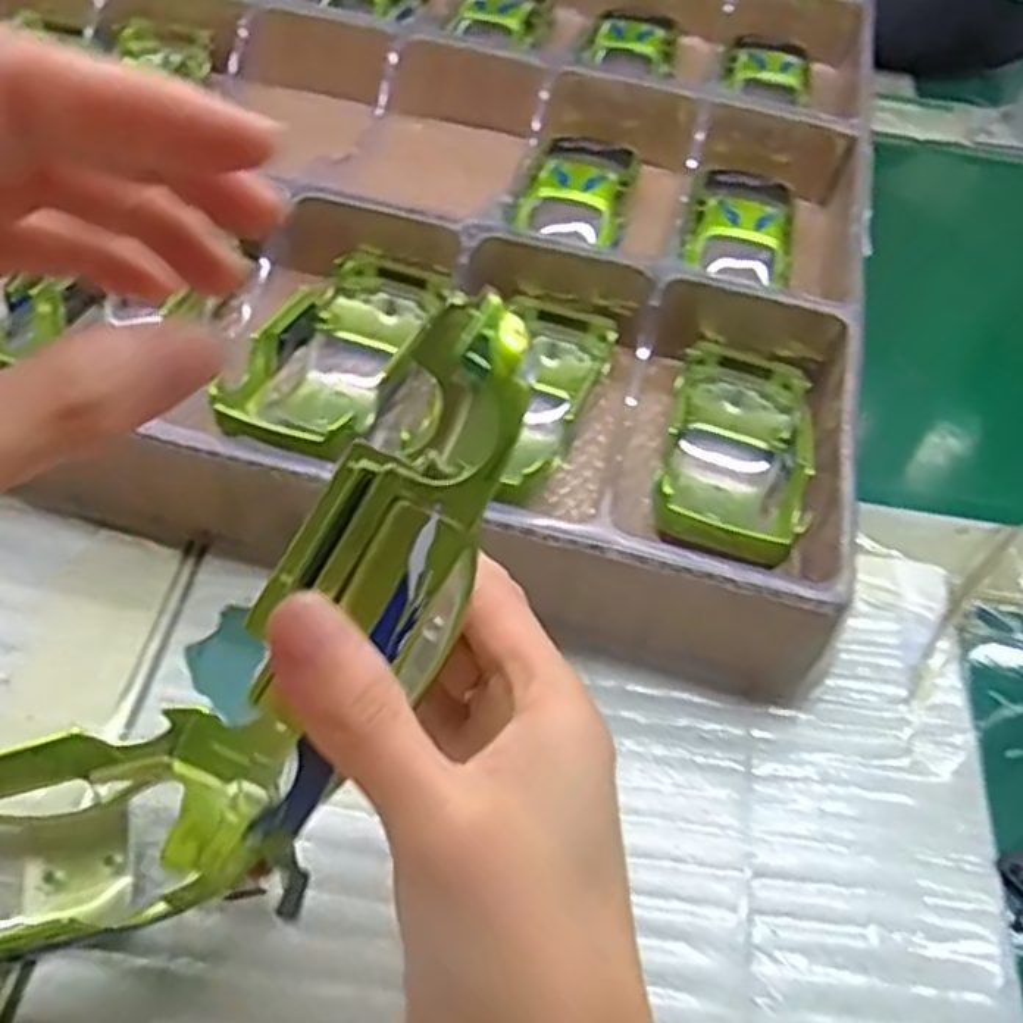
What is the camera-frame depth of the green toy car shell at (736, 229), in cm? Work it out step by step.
Opposite edges: (736, 172), (736, 281)
Actual span across the line of sight ~ 5.2 cm
Apparent span = 281 - 172 = 109 px
Focal length ~ 980 px
Distance from the camera = focal length * actual span / apparent span = 980 * 5.2 / 109 = 46.8 cm
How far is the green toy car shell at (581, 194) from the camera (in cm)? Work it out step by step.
Opposite edges: (520, 197), (622, 220)
Actual span across the line of sight ~ 5.0 cm
Apparent span = sqrt((622 - 520)**2 + (220 - 197)**2) = 105 px
Distance from the camera = focal length * actual span / apparent span = 980 * 5.0 / 105 = 46.7 cm
